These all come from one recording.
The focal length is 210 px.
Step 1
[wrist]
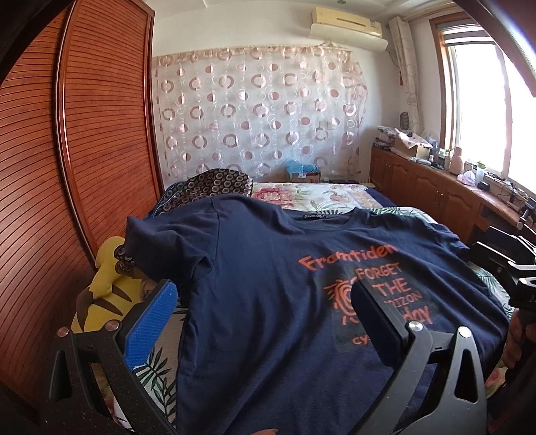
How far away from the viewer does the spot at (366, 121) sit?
The spot at (366, 121) lies at roughly 1.82 meters from the camera.
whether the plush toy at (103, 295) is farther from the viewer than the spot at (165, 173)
no
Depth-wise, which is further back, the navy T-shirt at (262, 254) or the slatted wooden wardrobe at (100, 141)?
Of the navy T-shirt at (262, 254) and the slatted wooden wardrobe at (100, 141), the camera is farther from the slatted wooden wardrobe.
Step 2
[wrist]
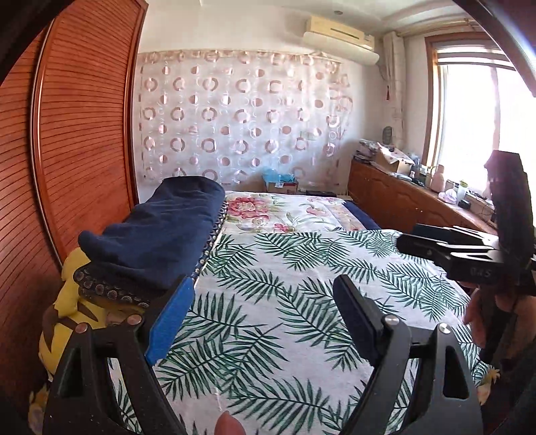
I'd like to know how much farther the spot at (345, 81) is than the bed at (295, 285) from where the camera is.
The spot at (345, 81) is more remote from the camera than the bed at (295, 285) by 1.36 meters.
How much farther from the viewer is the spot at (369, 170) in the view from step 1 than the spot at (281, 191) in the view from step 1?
The difference in camera distance, the spot at (369, 170) in the view from step 1 minus the spot at (281, 191) in the view from step 1, is 0.73 meters.
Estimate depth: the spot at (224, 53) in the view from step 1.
Measured from the camera, the spot at (224, 53) in the view from step 1 is 1.50 meters away.
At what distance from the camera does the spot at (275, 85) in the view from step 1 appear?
The spot at (275, 85) in the view from step 1 appears at a camera distance of 1.67 meters.
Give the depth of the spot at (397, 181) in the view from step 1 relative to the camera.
From the look of it, the spot at (397, 181) in the view from step 1 is 1.62 meters from the camera.
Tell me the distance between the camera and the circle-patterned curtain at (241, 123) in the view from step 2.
The circle-patterned curtain at (241, 123) in the view from step 2 sits 1.80 meters from the camera.
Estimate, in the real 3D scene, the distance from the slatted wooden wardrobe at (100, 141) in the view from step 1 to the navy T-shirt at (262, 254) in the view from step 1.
A string stretched from the slatted wooden wardrobe at (100, 141) in the view from step 1 to the navy T-shirt at (262, 254) in the view from step 1 would measure 0.80 meters.
